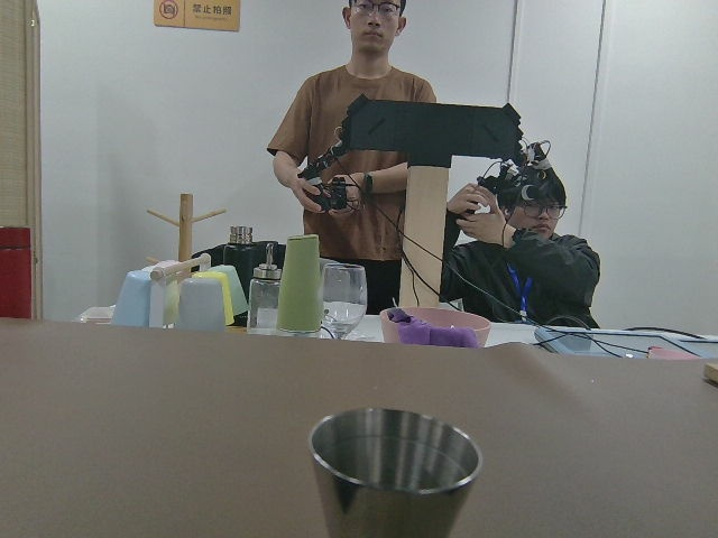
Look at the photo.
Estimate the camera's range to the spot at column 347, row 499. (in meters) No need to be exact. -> 0.13 meters
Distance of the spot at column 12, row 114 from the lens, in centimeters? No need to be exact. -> 165 centimeters
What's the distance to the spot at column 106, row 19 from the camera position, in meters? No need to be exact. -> 2.44 meters
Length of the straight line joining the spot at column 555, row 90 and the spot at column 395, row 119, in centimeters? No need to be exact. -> 164 centimeters
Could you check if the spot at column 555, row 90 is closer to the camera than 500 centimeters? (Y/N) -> Y
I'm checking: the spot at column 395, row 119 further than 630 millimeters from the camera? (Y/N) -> Y
